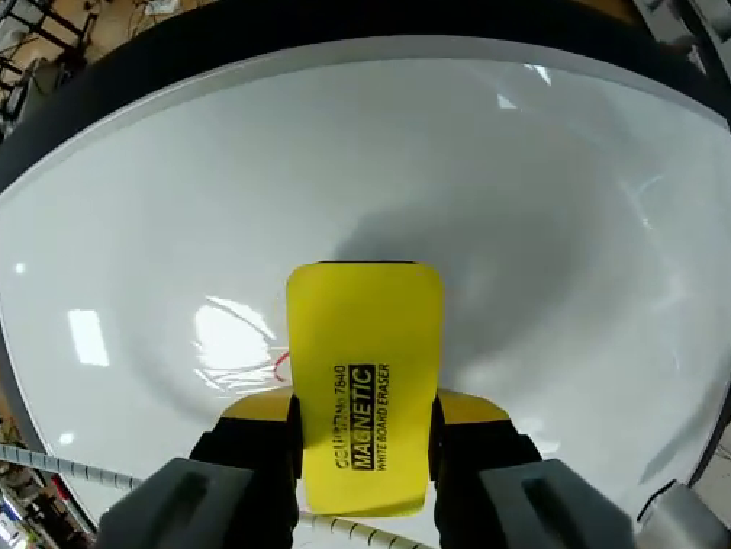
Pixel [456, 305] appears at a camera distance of 14 cm.
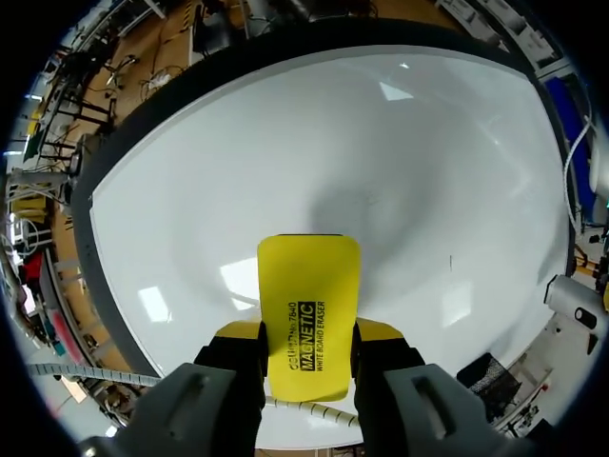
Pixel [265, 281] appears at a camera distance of 9 cm.
